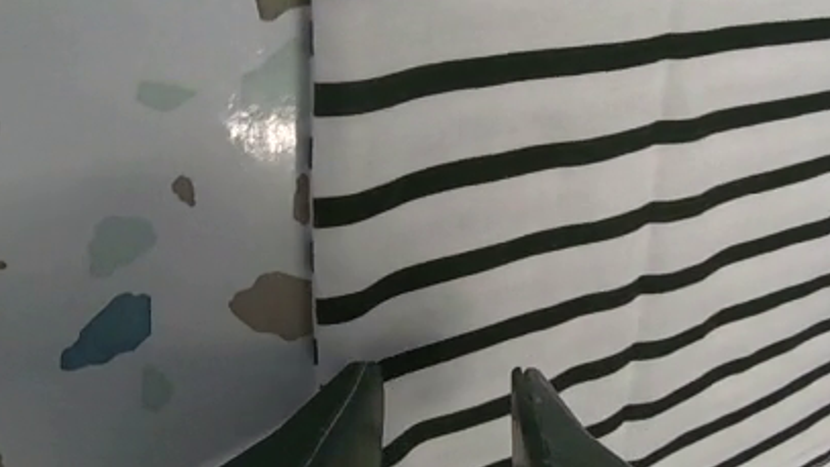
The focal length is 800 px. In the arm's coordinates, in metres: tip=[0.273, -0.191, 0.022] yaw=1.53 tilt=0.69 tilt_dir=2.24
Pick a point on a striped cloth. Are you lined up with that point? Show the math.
Striped cloth: at (741, 119)
Spot straight below the gripper: (411, 349)
Gap right in the picture ~ 0.090 m
Gap up in the picture ~ 0.036 m
Picture right, in the arm's axes = (cos(yaw), sin(yaw)) = (cos(1.53), sin(1.53)) = (0.041, 0.999)
Picture up, in the arm's axes = (-sin(yaw), cos(yaw)) = (-0.999, 0.041)
Move = gap right * picture right + gap up * picture up = 0.090 * (0.041, 0.999) + 0.036 * (-0.999, 0.041) = (-0.032, 0.091) m
Goal = tip + move = (0.273, -0.191) + (-0.032, 0.091) = (0.241, -0.100) m
Length of the move = sqrt((-0.032)**2 + 0.091**2) = 0.096 m
Lined up (within 0.02 m)? 0.096 >= 0.02, so no
